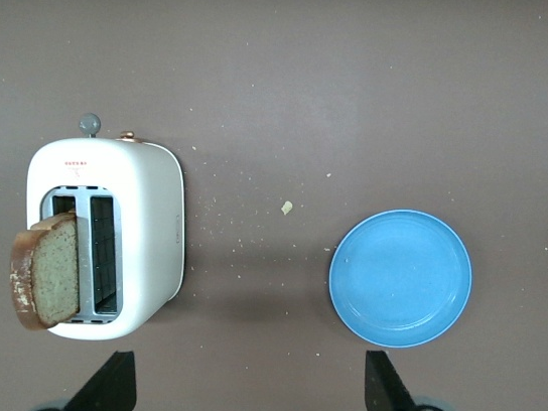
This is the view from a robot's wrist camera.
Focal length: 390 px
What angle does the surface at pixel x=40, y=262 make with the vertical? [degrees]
Around 0°.
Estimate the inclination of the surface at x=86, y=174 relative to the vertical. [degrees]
Around 87°.
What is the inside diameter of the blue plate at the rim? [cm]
Around 18.3 cm.
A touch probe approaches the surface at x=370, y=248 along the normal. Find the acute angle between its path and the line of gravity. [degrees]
Around 2°.
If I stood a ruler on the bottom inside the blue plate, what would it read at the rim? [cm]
Around 1.6 cm.
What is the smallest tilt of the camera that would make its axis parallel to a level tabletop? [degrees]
Around 84°.
